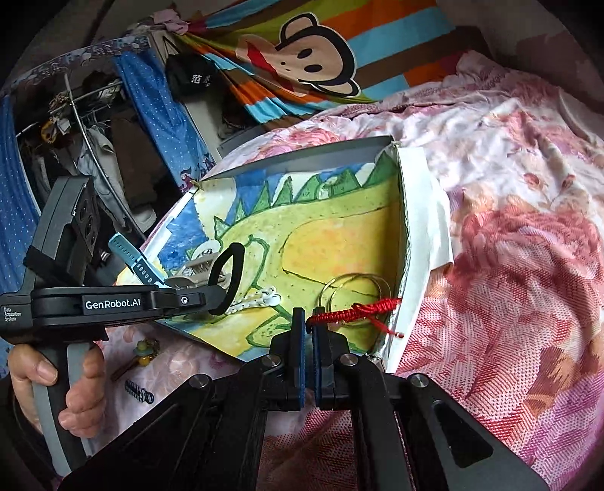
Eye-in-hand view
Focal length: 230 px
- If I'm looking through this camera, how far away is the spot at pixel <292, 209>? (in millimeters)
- 263 millimeters
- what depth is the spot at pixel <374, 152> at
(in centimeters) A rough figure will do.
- 24 centimeters
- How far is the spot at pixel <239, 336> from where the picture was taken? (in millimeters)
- 150 millimeters
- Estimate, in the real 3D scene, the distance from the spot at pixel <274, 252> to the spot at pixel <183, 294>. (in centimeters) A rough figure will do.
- 10 centimeters
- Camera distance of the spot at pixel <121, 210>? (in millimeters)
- 857 millimeters
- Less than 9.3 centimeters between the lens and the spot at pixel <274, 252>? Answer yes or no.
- no
